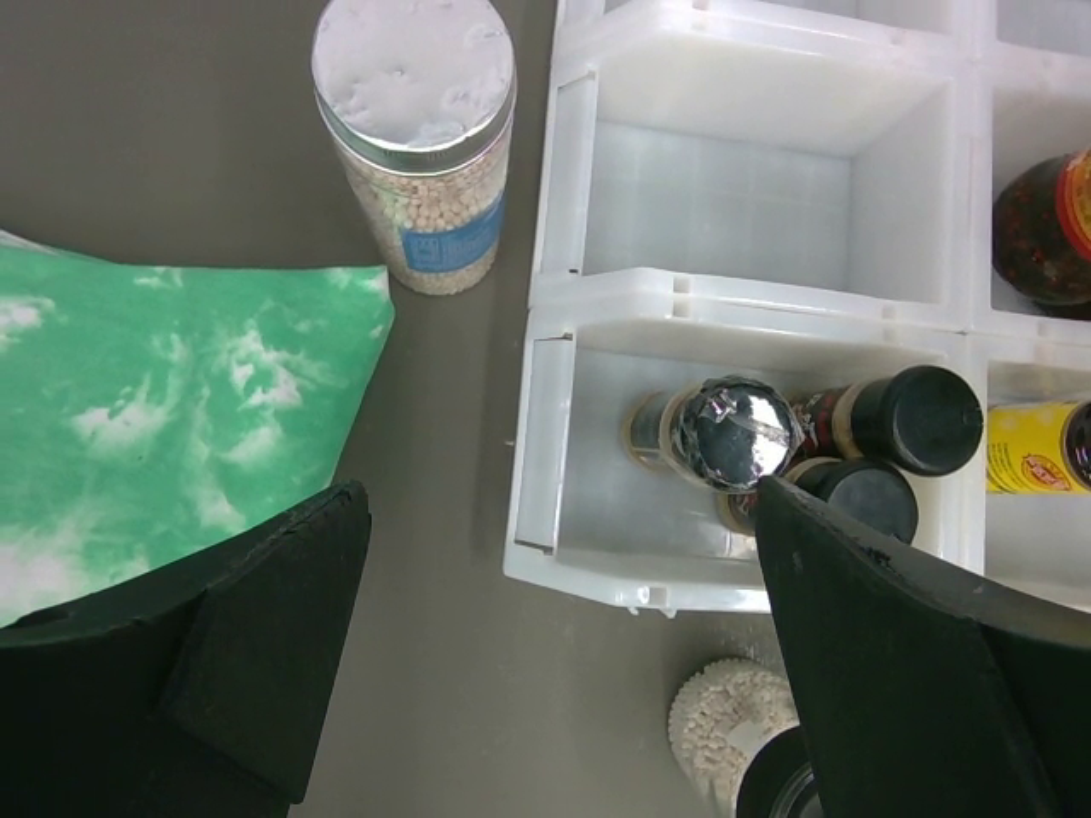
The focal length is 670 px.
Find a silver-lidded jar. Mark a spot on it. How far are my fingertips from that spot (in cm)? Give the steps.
Where the fingertips would meet: pixel (558, 496), depth ≈ 14.9 cm
Silver-lidded jar: pixel (415, 75), depth ≈ 18.3 cm
Ahead = object depth - fingertip depth = 18.3 - 14.9 = 3.4 cm
Right of the fingertips ≈ -3.9 cm
Down from the fingertips ≈ -11.2 cm
Straight-line distance = √(ahead² + right² + down²) = √(3.4² + (-3.9)² + (-11.2)²) = 12.3 cm
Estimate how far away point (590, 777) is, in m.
0.316
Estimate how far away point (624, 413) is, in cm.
33.3
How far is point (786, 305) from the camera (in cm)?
26.6
